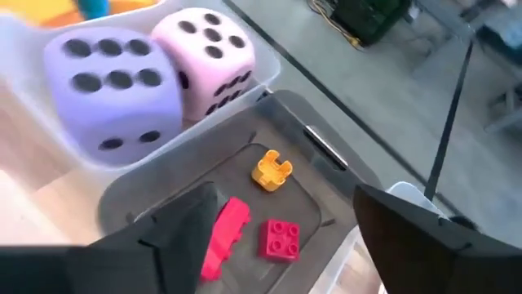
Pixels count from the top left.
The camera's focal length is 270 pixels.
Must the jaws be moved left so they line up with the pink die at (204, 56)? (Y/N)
Y
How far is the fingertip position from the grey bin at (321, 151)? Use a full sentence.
From the fingertips, the distance to the grey bin at (321, 151) comes to 16.8 centimetres.
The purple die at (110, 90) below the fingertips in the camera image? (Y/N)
N.
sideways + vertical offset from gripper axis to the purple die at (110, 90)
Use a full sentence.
The sideways and vertical offset from the gripper's axis to the purple die at (110, 90) is 10.9 centimetres left and 3.1 centimetres up.
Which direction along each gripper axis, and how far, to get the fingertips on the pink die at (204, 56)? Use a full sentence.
Using the gripper's own axes, the move from the fingertips to the pink die at (204, 56) is 5.9 centimetres left, 4.9 centimetres up and 14.0 centimetres forward.
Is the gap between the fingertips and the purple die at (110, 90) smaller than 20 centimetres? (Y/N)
Y
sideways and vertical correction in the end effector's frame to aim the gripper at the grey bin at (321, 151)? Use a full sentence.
Aligning the claw with the grey bin at (321, 151) in the gripper's own frame takes 5.1 centimetres right and 4.2 centimetres down.
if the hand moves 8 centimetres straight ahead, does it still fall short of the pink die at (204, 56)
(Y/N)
Y
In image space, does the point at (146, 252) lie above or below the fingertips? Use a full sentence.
The point at (146, 252) appears below the fingertips in the shot.
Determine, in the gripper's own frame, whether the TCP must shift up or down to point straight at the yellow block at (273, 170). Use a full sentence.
For pointing at the yellow block at (273, 170), the required vertical shift in the gripper frame is down.
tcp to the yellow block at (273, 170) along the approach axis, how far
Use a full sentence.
The axial distance from the jaws to the yellow block at (273, 170) is 15.0 centimetres.
